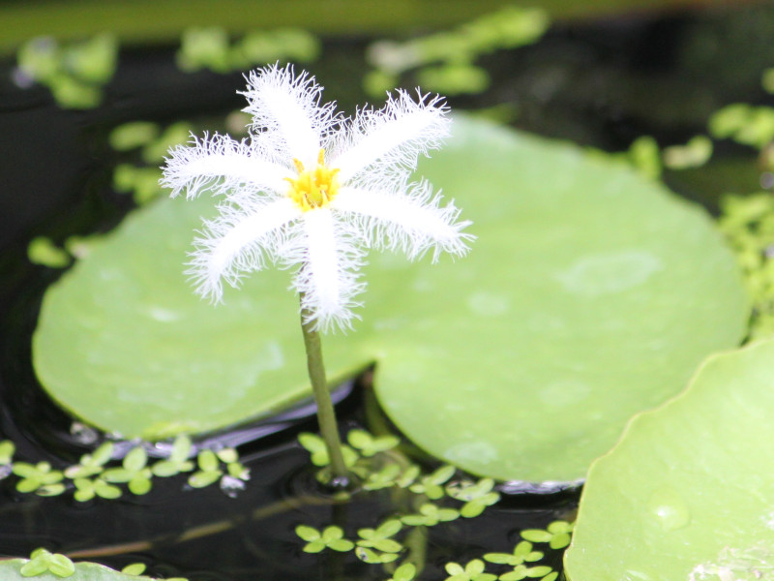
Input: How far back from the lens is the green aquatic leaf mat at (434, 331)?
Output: Approx. 10.3 cm.
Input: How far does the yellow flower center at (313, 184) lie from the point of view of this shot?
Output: Approx. 8.0 cm.
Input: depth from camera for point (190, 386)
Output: Approx. 9.9 cm.
